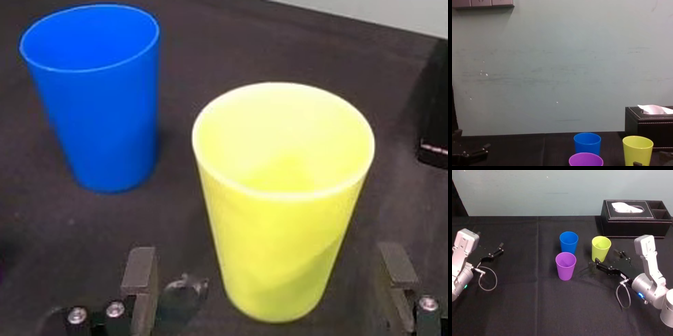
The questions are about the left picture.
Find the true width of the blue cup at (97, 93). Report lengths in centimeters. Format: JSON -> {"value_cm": 5.3}
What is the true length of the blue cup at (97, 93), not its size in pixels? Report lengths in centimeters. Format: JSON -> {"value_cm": 9.4}
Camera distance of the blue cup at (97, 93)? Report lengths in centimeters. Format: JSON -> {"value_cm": 23.2}
